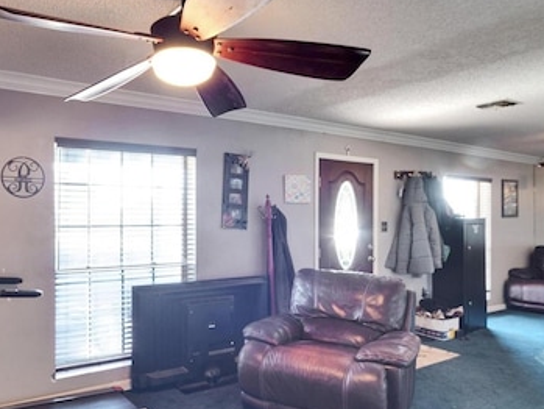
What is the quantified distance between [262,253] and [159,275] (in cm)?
108

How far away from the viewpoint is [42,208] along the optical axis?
121 inches

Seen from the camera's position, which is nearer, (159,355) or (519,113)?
(159,355)

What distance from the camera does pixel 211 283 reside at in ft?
12.8

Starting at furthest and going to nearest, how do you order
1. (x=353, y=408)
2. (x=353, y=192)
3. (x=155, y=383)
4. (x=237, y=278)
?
1. (x=353, y=192)
2. (x=237, y=278)
3. (x=155, y=383)
4. (x=353, y=408)

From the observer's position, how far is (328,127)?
499cm

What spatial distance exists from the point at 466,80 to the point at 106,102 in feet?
8.65

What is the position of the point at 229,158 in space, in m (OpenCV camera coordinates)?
(-0.41, -0.42, 4.17)

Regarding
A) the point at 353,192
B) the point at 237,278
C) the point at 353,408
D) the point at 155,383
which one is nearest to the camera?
the point at 353,408

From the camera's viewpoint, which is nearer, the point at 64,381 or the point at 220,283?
the point at 64,381

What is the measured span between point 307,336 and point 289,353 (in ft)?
1.16

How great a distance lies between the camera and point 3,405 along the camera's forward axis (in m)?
2.87

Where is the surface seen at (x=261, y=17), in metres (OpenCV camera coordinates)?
(-0.07, -0.90, 2.23)

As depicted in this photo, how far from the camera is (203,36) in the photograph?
1.64 metres

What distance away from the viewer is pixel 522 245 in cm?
760

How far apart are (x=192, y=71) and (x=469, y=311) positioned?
199 inches

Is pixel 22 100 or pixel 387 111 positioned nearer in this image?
pixel 22 100

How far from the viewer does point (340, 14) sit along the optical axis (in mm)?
2268

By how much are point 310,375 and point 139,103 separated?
237 centimetres

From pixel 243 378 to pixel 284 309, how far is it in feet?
4.12

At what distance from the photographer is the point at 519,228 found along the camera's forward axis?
7.56 meters

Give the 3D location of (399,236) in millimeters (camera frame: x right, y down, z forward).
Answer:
(1480, 388, 5724)

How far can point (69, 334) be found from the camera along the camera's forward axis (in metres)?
3.25
